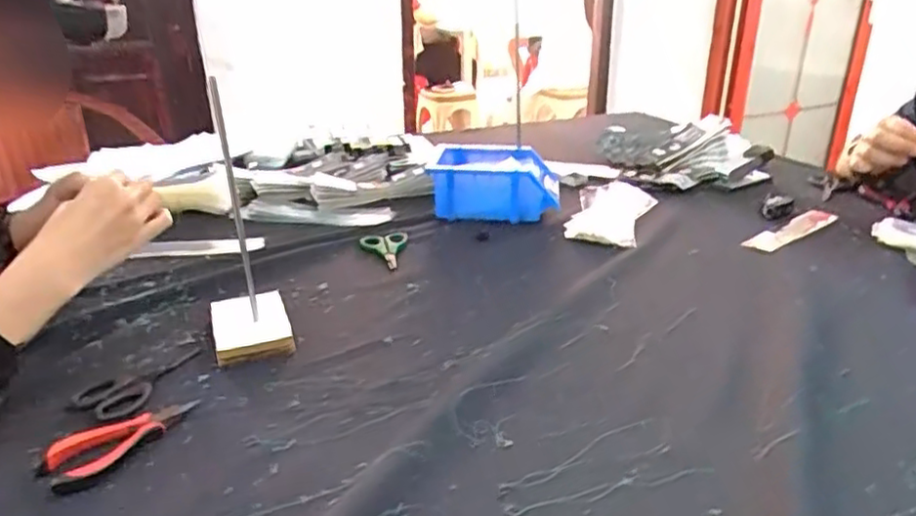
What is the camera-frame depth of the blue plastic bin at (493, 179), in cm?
94.1
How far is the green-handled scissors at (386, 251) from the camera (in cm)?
82.2
